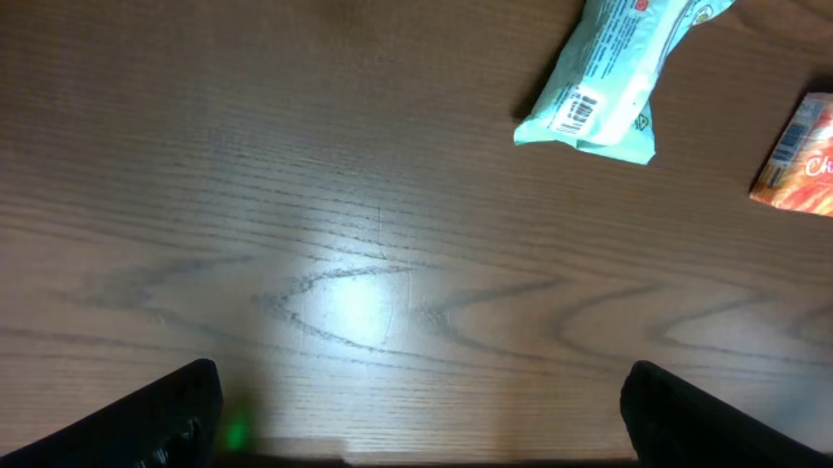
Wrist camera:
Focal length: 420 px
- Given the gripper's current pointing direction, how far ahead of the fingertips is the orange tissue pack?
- 0.203 m
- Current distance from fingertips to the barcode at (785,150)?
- 0.333 m
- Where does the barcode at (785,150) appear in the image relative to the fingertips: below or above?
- above
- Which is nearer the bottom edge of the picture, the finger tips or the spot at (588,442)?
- the spot at (588,442)
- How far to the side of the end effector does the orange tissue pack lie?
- 0.259 m right
